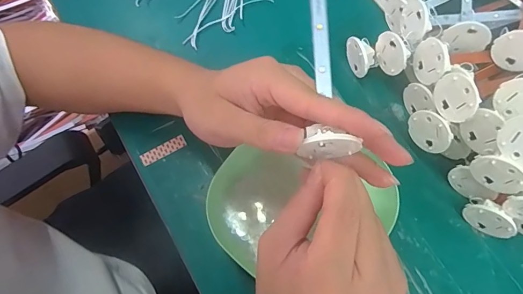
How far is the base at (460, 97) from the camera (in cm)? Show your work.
Opposite edges: (457, 71), (457, 123)
Physical size ~ 4.1 cm
Size in pixels = 123 - 71 = 52 px
Focal length ~ 370 px
Distance from the camera = focal length * physical size / size in pixels = 370 * 4.1 / 52 = 29.2 cm
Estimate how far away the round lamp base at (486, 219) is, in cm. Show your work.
Opposite edges: (465, 204), (517, 234)
Physical size ~ 4.9 cm
Size in pixels = sqrt((517 - 465)**2 + (234 - 204)**2) = 60 px
Distance from the camera = focal length * physical size / size in pixels = 370 * 4.9 / 60 = 30.2 cm
